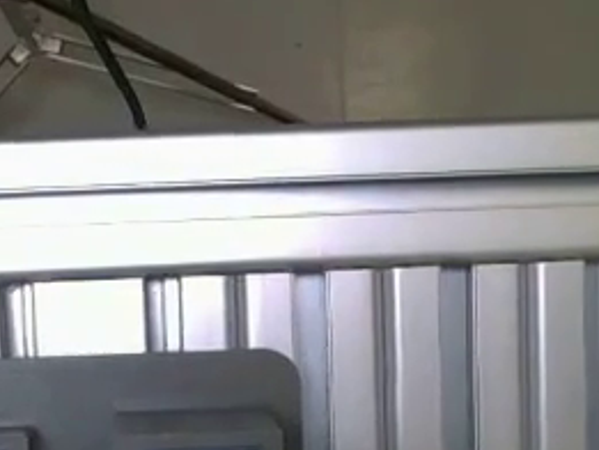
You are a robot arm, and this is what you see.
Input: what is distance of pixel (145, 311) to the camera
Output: 9.7in.
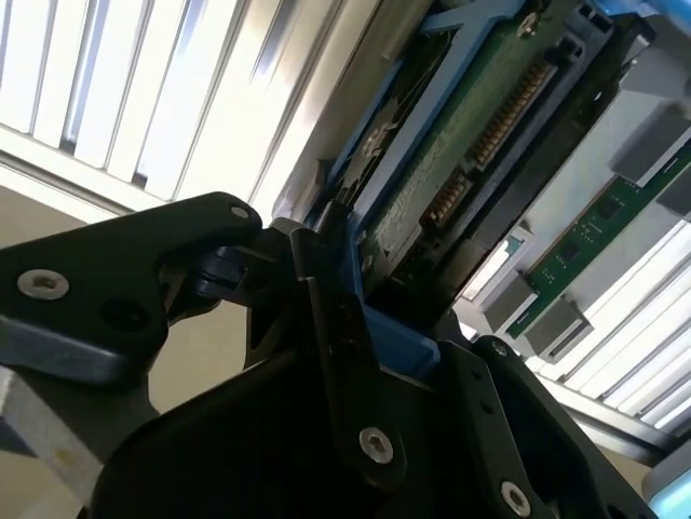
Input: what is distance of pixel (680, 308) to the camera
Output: 11.0in.
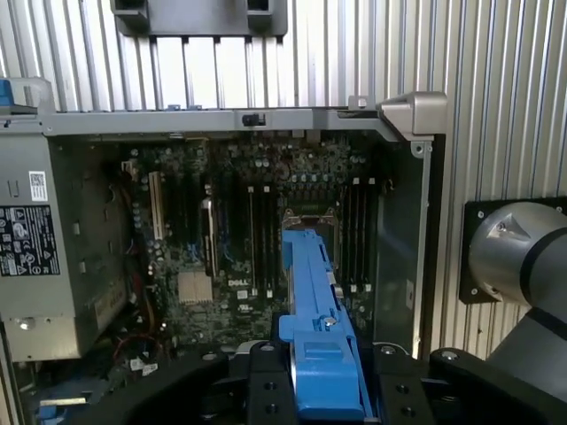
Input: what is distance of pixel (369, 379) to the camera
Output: 4.2in.
